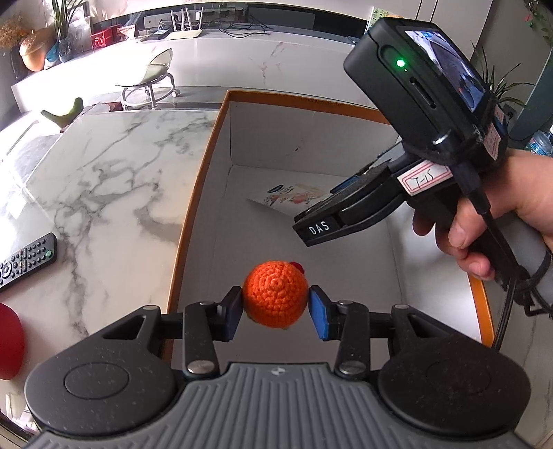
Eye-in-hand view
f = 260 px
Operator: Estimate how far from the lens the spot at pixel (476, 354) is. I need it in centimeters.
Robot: about 5.2 centimetres
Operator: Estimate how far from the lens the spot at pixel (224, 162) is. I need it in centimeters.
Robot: about 27.9 centimetres
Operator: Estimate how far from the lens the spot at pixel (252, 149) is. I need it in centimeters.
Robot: about 31.4 centimetres
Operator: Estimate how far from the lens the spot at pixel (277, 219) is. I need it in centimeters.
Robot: about 29.8 centimetres
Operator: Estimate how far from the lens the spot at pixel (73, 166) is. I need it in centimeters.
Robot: about 32.1 centimetres
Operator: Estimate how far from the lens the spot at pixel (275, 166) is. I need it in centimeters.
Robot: about 33.5 centimetres
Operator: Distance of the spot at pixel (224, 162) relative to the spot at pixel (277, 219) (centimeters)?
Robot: about 9.0 centimetres
